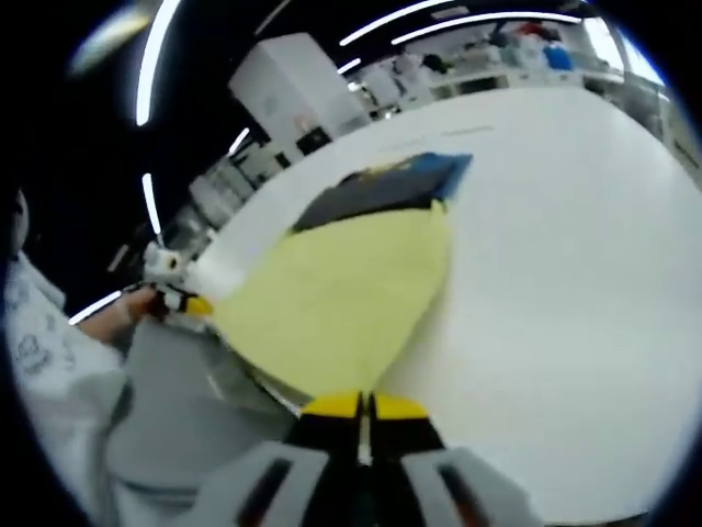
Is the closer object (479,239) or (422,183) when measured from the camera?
(479,239)

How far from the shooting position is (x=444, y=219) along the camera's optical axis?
0.787ft

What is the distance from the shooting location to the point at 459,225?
8.75 inches

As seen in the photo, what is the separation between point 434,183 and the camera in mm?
284

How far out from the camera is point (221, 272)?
0.65 m

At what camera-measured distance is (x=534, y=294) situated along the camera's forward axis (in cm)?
13.5

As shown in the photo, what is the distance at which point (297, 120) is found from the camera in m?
2.31

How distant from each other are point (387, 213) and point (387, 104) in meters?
2.51

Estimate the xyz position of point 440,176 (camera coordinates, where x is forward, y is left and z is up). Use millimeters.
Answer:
(293, -113, 155)

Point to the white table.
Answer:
(570,253)

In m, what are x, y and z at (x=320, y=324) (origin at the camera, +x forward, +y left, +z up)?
(0.209, 0.038, -0.038)

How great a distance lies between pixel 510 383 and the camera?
0.364 ft

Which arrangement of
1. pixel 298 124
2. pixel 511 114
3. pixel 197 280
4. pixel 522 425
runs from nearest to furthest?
pixel 522 425 < pixel 511 114 < pixel 197 280 < pixel 298 124

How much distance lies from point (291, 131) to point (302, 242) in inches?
121.98

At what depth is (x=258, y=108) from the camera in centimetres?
232.2

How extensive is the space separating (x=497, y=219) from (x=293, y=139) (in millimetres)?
3335

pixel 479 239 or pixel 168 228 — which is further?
pixel 168 228

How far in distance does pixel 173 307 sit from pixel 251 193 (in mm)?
6286
